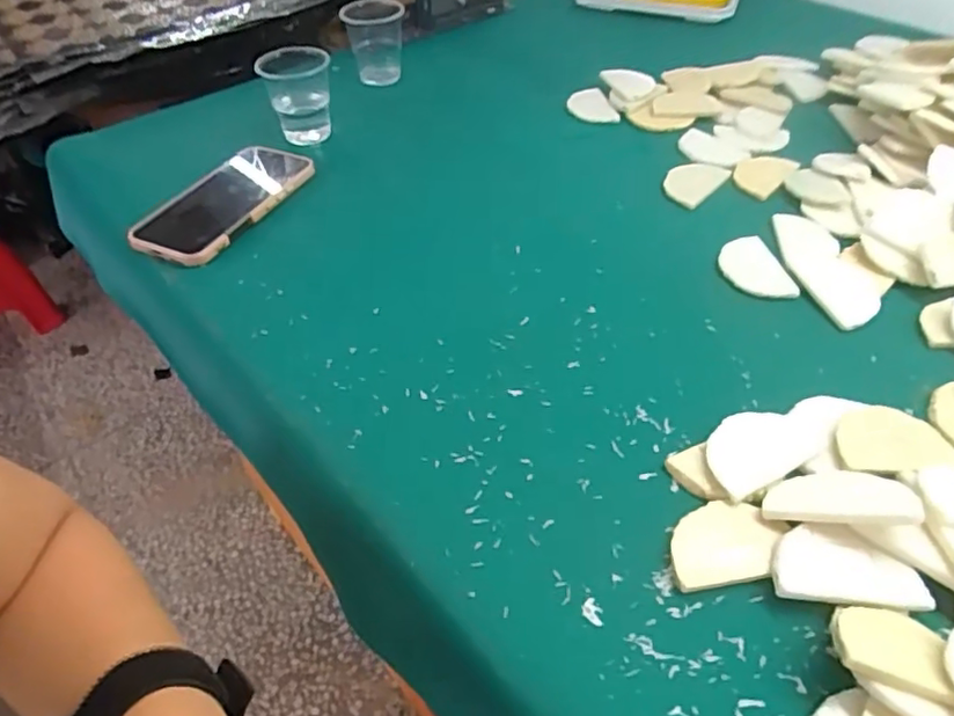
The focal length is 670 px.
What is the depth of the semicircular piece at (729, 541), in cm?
34.2
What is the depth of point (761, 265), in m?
0.50
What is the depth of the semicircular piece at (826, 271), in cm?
50.9
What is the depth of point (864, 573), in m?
0.32
